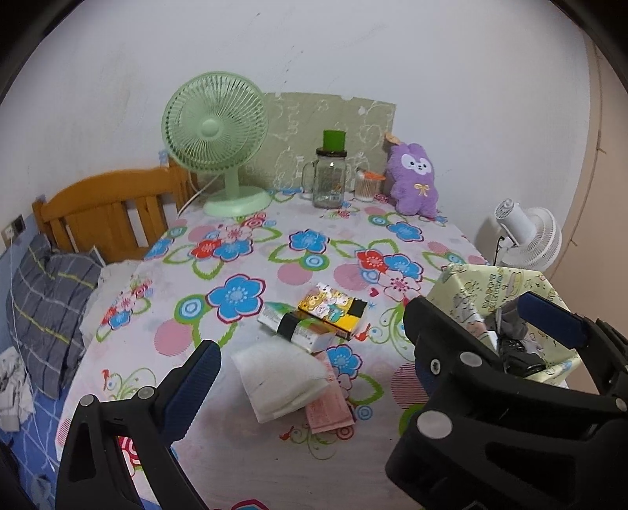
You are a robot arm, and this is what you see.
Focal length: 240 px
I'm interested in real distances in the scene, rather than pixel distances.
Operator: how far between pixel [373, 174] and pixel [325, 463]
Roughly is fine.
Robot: Roughly 61 cm.
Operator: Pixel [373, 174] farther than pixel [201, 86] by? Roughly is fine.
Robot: Depth difference is 28 cm.
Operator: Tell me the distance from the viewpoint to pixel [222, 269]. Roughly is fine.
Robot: The camera is 37 cm from pixel [222, 269].
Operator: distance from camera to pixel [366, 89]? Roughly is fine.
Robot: Pixel [366, 89] sits about 50 cm away.
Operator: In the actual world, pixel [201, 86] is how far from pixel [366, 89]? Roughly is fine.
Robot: Straight line: 42 cm.
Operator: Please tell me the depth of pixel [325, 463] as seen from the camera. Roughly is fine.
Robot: About 17 cm.
